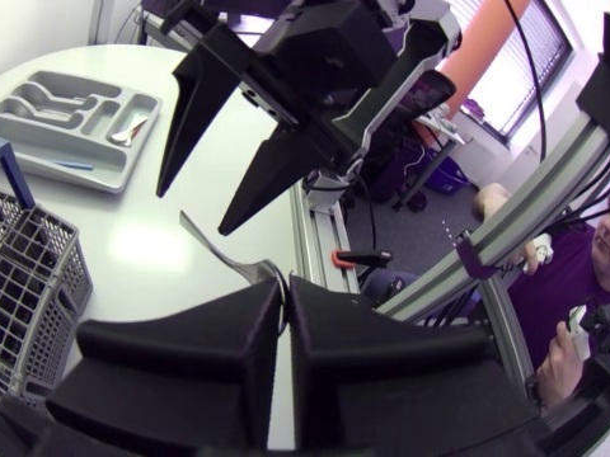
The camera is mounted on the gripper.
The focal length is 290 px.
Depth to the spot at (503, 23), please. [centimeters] 134 cm
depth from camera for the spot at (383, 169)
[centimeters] 177 cm
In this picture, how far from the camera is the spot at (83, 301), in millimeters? 248 mm
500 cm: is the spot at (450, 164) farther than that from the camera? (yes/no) No
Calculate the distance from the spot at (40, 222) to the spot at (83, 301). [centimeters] 11 cm
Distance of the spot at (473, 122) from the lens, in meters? 2.67 m
